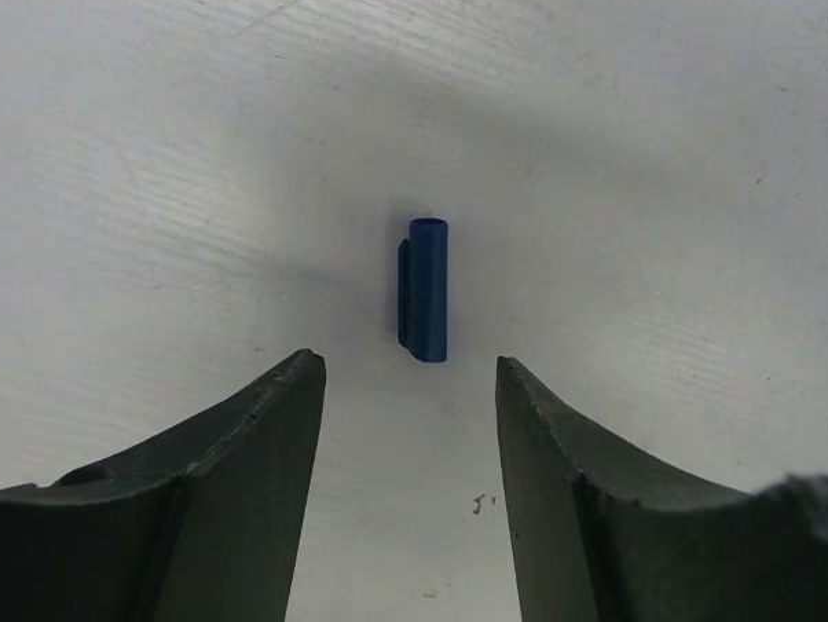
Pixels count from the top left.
Input: I want to know the distance between the gripper fingertips and the blue marker cap. Measure in centimetres.
Output: 3.5 cm
